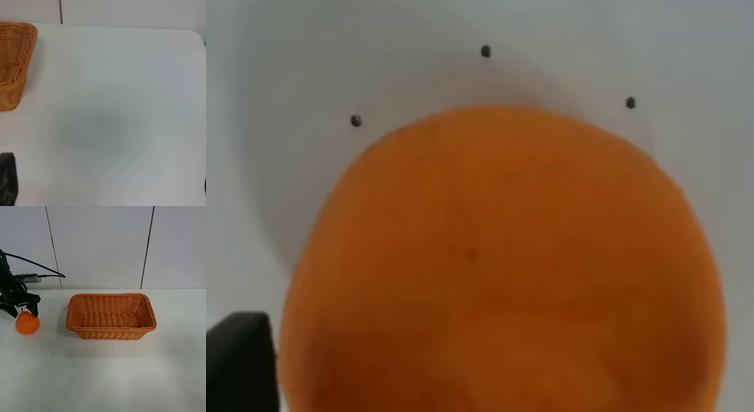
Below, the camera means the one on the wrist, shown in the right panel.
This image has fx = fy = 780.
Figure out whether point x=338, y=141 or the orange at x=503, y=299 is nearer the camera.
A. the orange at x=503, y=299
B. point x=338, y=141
A

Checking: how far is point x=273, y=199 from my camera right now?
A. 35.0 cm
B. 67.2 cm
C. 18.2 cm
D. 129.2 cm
C

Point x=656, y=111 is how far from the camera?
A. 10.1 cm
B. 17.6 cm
B

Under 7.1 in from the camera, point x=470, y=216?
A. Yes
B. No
A

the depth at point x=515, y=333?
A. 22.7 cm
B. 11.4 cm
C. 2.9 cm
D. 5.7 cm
B

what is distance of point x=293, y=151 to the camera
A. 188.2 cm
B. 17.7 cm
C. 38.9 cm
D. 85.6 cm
B

